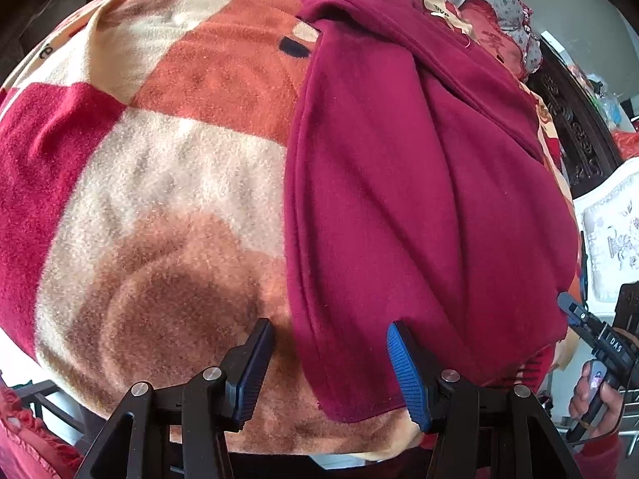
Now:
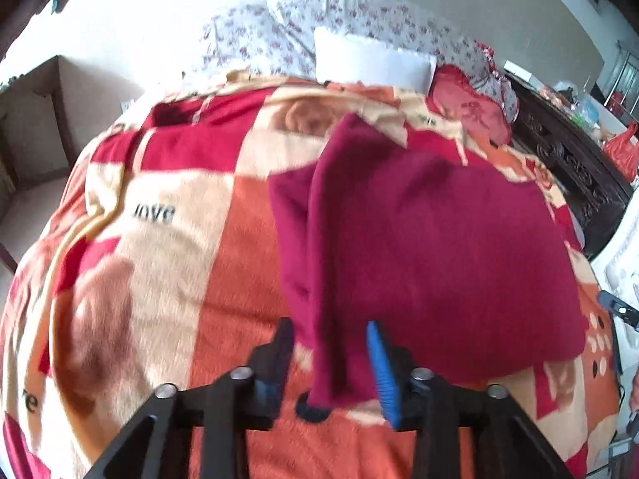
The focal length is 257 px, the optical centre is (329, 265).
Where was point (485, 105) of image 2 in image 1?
[507, 43]
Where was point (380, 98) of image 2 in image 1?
out of view
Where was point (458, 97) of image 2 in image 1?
[482, 25]
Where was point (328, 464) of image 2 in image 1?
[291, 80]
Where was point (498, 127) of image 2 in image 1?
[513, 62]
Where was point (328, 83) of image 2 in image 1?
out of view
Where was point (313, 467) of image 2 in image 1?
[276, 77]
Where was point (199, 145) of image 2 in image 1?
out of view
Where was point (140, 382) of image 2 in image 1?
[166, 19]
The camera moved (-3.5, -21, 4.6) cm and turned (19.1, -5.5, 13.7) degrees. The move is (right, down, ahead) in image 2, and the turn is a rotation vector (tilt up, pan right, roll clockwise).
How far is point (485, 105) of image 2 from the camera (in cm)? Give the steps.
Same point in image 1: (507, 43)
Lens distortion: too large to triangulate
Depth by eye ≈ 68.7 cm
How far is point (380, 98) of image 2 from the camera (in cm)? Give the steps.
Same point in image 1: out of view, so can't triangulate
Depth by eye ≈ 40.9 cm
